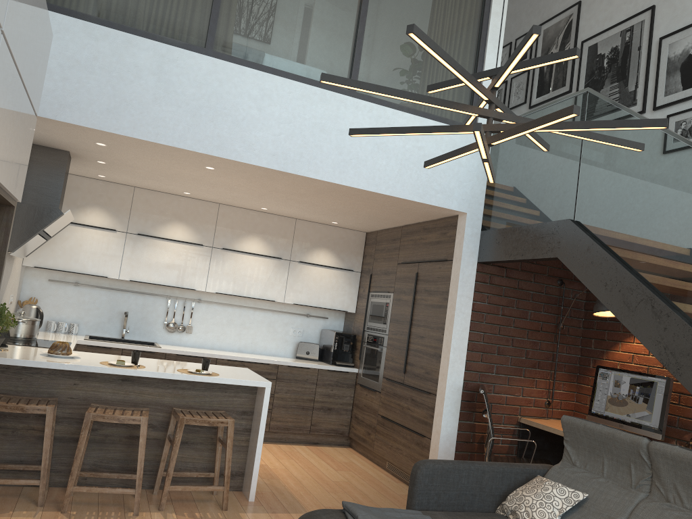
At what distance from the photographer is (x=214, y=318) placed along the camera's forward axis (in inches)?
260

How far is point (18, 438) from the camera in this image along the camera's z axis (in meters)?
3.95

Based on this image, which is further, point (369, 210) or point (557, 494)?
point (369, 210)

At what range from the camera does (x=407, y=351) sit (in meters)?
5.61

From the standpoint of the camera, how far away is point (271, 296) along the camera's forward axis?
21.4ft

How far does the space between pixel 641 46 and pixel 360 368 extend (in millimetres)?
4130

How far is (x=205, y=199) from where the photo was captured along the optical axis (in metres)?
6.25

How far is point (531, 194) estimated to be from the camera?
4624mm

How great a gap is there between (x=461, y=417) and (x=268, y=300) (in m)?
2.52

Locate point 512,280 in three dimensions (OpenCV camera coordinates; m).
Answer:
(1.45, 0.18, 5.21)

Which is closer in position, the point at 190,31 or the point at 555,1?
the point at 190,31

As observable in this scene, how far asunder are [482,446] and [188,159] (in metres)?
3.33

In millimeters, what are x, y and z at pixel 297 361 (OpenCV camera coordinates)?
(-524, 1104, 6503)

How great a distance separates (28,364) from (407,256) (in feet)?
11.3

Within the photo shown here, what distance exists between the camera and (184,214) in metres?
6.21

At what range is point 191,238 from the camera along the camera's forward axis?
6.23 metres

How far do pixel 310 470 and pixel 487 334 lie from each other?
78.0 inches

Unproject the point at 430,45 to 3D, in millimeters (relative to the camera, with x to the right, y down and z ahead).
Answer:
(242, -611, 1713)

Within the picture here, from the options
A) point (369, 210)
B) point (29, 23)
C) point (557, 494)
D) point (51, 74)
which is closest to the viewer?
point (29, 23)

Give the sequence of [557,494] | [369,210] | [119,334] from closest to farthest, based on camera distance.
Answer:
[557,494], [369,210], [119,334]

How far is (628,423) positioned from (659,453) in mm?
1721

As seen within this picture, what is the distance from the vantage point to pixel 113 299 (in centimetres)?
623

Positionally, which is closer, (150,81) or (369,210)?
(150,81)
